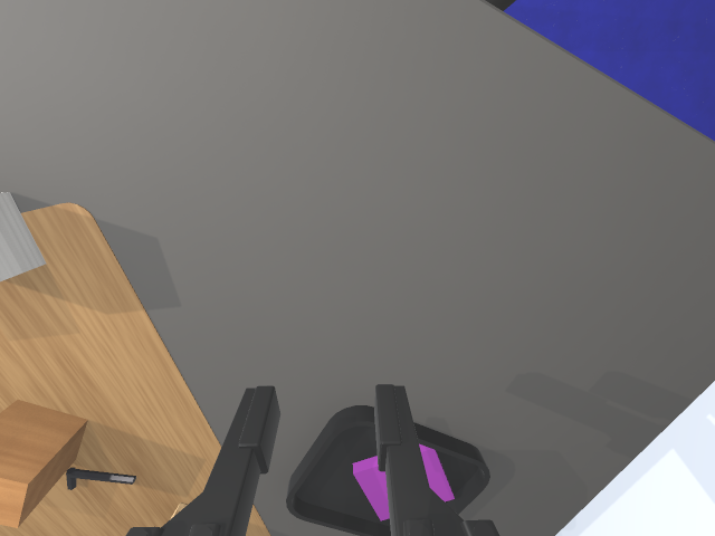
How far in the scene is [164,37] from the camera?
124 mm

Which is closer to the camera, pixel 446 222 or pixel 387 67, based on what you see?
pixel 387 67

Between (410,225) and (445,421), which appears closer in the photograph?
(410,225)

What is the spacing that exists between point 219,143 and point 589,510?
1.658 feet

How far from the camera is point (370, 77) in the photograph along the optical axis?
0.133 metres

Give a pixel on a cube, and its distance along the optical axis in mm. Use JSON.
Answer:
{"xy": [34, 456], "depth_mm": 166}

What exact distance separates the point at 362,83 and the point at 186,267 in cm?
12.7

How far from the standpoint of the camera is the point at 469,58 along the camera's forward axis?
13.2cm

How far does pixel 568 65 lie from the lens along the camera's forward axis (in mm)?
136

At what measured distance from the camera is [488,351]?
192 millimetres

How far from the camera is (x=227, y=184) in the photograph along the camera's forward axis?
146 millimetres

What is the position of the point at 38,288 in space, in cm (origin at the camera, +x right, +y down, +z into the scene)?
(-16.9, 1.1, 15.9)

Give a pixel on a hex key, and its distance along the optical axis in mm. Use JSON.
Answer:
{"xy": [96, 476], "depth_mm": 207}

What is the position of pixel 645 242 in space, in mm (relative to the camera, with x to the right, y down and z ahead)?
(163, -14, 170)

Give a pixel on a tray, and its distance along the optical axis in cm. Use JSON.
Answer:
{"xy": [341, 490], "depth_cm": 22.9}

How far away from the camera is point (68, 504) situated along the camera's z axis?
0.221 m

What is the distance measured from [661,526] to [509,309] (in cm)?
30.7

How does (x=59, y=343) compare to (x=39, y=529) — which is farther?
(x=39, y=529)

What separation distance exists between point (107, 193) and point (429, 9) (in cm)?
16.8

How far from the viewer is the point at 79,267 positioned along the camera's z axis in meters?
0.156
